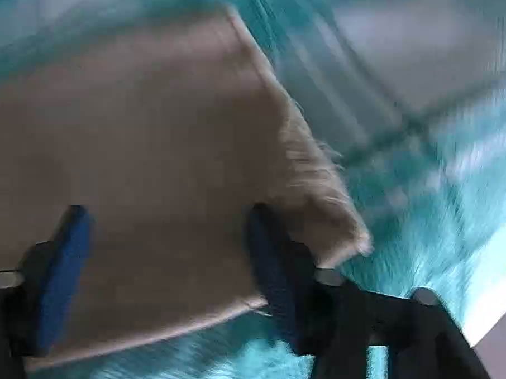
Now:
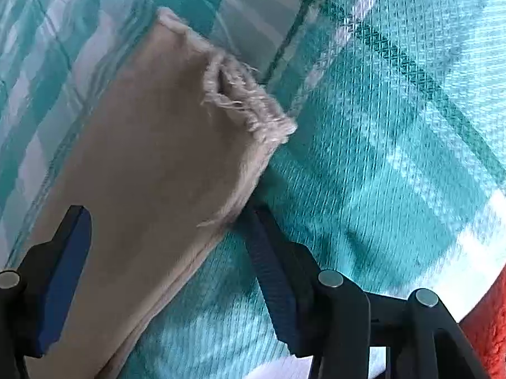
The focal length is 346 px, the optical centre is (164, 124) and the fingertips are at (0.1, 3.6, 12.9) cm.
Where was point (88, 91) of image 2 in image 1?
[54, 19]
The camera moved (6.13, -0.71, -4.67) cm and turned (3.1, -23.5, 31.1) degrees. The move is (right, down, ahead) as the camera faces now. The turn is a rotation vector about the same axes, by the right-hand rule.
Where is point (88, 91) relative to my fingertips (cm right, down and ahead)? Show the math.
Match in image 1: (54, 19)
Lens distortion: large, but it mostly cancels out here
Without the rotation = (54, 19) rotated by (-3.1, 23.5, -31.1) degrees = (163, 75)
Disparity in x = 163 - 88 = 75 px
Pixels from centre = 163 - 164 = -1 px
Depth = (focal length * move right - pixels from centre * move ahead) / disparity = (346 * 6.13 - (-1) * (-4.67)) / 75 = (2120.98 - 4.67) / 75 = 2116.31 / 75 = 28.2 cm
Right of the camera ~ -6.4 cm
Down from the camera ~ -2.7 cm
Offset = (right, down, depth) - fingertips = (-6.4, -2.7, 28.2) - (0.1, 3.6, 12.9) = (-6.5, -6.3, 15.3) cm
Between the fingers? no
